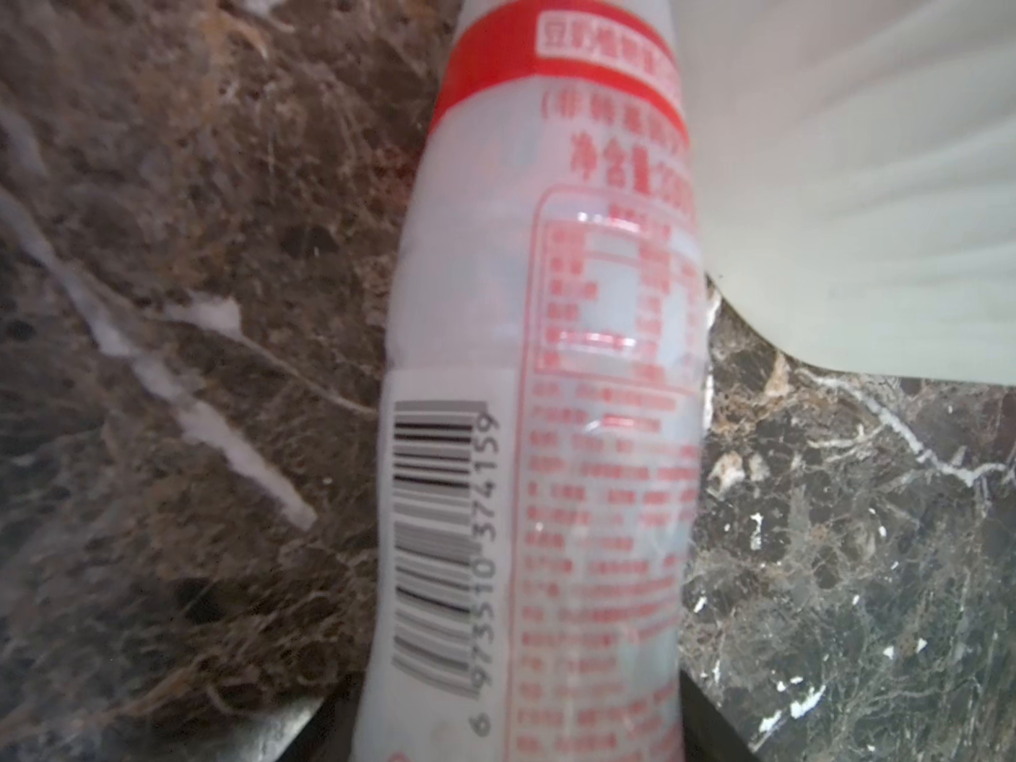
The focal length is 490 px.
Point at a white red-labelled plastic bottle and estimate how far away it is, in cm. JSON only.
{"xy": [502, 365], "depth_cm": 6.2}
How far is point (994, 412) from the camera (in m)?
0.237
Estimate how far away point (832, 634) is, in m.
0.189
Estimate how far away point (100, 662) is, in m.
0.086
